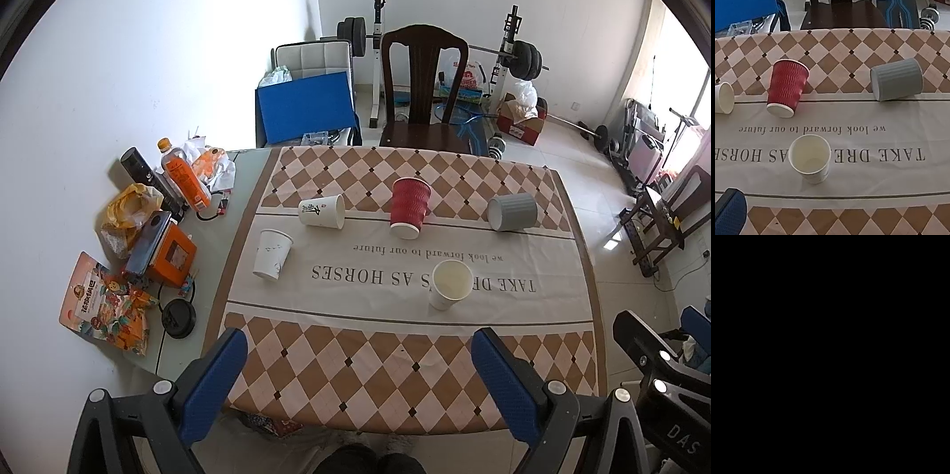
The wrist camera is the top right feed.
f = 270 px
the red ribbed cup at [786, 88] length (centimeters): 12.7
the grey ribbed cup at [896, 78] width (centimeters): 11.3
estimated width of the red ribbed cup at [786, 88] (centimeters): 7.5
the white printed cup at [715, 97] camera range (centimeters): 54.1
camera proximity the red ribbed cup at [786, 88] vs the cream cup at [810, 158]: cream cup
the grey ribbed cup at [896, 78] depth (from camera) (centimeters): 56.0
